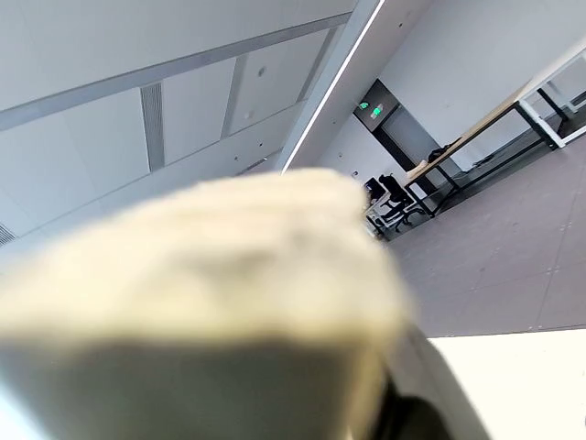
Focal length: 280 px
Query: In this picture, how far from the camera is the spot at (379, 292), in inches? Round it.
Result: about 3 in
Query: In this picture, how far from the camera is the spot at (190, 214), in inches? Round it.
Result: about 4 in
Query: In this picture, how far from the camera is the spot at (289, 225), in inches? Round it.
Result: about 3 in
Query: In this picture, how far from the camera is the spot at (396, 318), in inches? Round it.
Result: about 3 in
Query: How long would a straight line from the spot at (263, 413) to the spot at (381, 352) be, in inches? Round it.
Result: about 1 in
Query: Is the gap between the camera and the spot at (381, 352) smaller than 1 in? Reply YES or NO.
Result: NO
